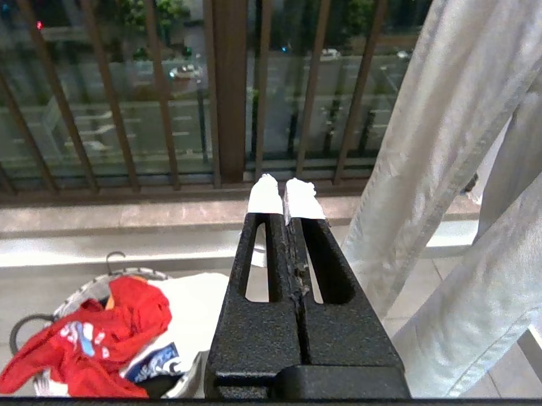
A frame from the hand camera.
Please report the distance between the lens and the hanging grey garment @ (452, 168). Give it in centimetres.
Roughly 47.3 centimetres from the viewpoint.

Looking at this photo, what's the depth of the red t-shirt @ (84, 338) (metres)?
The depth is 0.738 metres.

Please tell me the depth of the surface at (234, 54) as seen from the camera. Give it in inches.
That's 34.3 inches.

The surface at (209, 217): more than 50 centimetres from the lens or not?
yes

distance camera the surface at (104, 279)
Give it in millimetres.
It's roughly 909 millimetres from the lens.

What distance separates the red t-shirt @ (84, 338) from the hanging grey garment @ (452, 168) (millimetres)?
About 739 millimetres.

